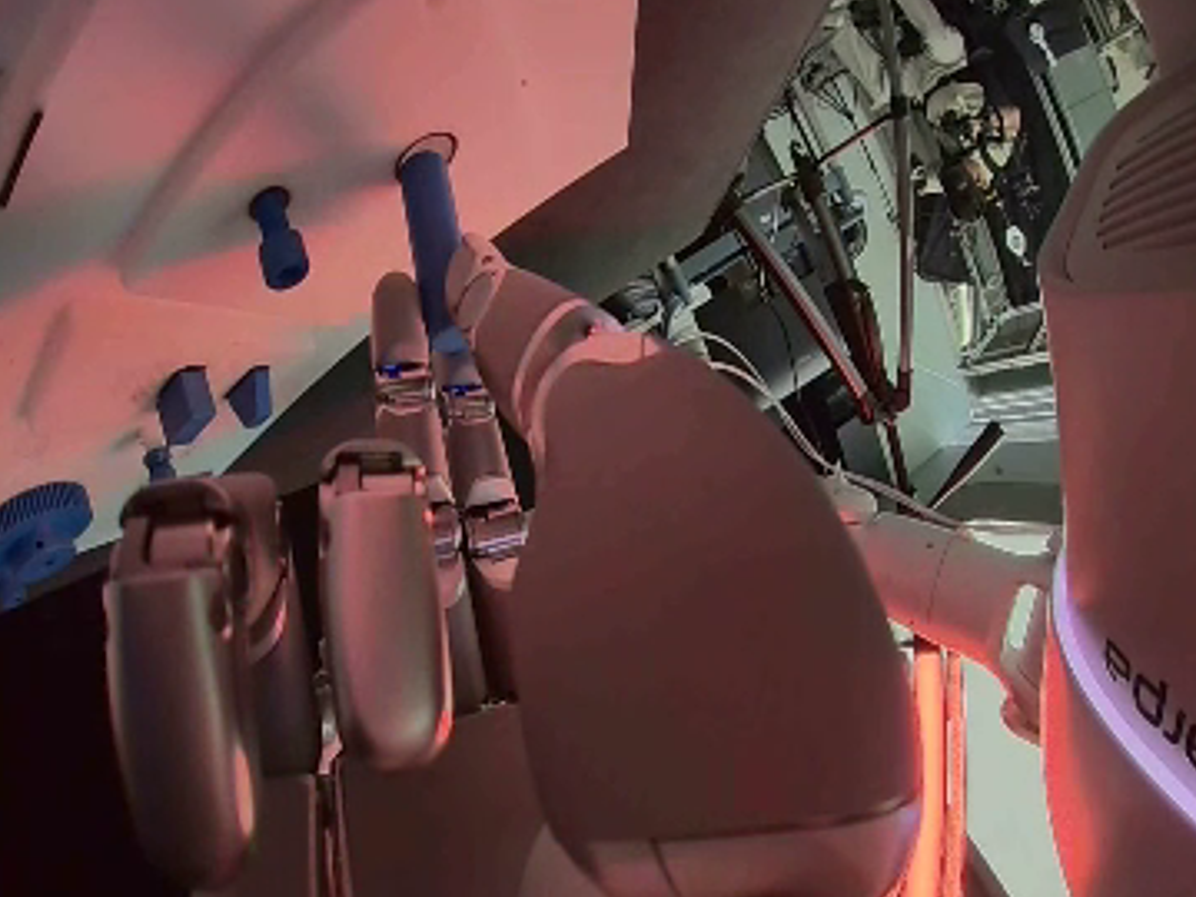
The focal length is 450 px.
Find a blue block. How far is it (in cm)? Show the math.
Position in the image: (184, 403)
Endpoints: (176, 373), (195, 440)
Span in pixels = √((195 - 176)² + (440 - 373)²) = 70 px
Physical span ≈ 2.2 cm
Depth = focal length · physical span / span in pixels = 450 · 2.2 / 70 = 14.1 cm
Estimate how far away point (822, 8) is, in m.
0.174
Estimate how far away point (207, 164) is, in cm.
7.8
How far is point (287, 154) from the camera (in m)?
0.092
